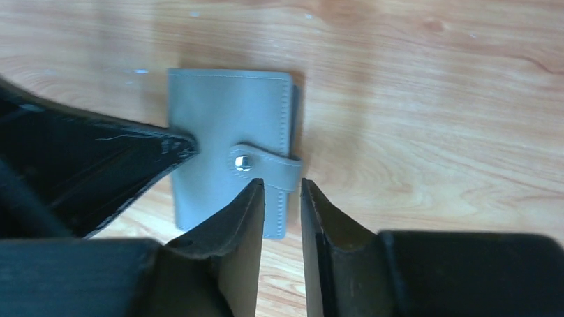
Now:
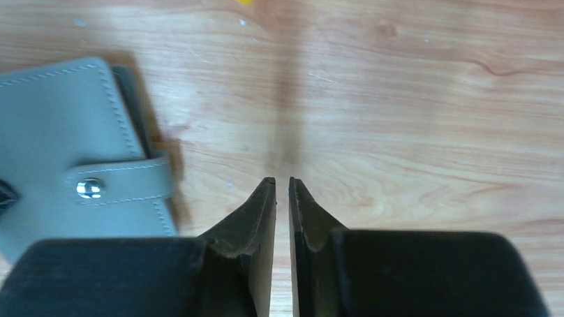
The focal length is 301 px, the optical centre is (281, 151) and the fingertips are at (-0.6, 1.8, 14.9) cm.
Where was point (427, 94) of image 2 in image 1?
[473, 88]
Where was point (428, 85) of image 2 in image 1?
[475, 79]
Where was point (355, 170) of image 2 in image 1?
[395, 154]
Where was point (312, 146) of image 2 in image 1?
[357, 127]
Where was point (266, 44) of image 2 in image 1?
[325, 34]
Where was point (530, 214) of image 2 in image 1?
out of view
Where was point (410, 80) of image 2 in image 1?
[455, 73]
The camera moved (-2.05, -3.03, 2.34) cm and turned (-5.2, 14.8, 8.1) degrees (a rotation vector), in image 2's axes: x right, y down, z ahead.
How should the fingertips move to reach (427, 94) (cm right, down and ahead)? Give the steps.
Match in image 1: (473, 88)
Lens distortion: small
Corrected for the turn = (473, 88) rotated by (5.2, -14.8, -8.1) degrees = (370, 49)
Shift in x = 370 - 427 = -57 px
Pixels from centre = 370 - 281 = 89 px
Depth = (focal length * move right - pixels from centre * move ahead) / shift = (301 * (-2.05) - 89 * 2.34) / (-57) = (-617.05 - 208.26) / (-57) = -825.31 / (-57) = 14.5 cm
Right of the camera = (x - centre x) * depth / focal length = (427 - 281) * 14.5 / 301 = 7.0 cm
Down from the camera = (y - centre y) * depth / focal length = (94 - 151) * 14.5 / 301 = -2.7 cm
From the fingertips = (right, down, depth) - fingertips = (7.0, -2.7, 14.5) - (-0.6, 1.8, 14.9) = (7.6, -4.5, -0.4) cm
Between the fingers? no
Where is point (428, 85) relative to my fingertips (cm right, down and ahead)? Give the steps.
Match in image 1: (475, 79)
Lens distortion: small
Corrected for the turn = (475, 79) rotated by (5.2, -14.8, -8.1) degrees = (370, 40)
Shift in x = 370 - 428 = -58 px
Pixels from centre = 370 - 281 = 89 px
Depth = (focal length * move right - pixels from centre * move ahead) / shift = (301 * (-2.05) - 89 * 2.34) / (-58) = (-617.05 - 208.26) / (-58) = -825.31 / (-58) = 14.2 cm
Right of the camera = (x - centre x) * depth / focal length = (428 - 281) * 14.2 / 301 = 6.9 cm
Down from the camera = (y - centre y) * depth / focal length = (85 - 151) * 14.2 / 301 = -3.1 cm
From the fingertips = (right, down, depth) - fingertips = (6.9, -3.1, 14.2) - (-0.6, 1.8, 14.9) = (7.5, -4.9, -0.7) cm
Between the fingers? no
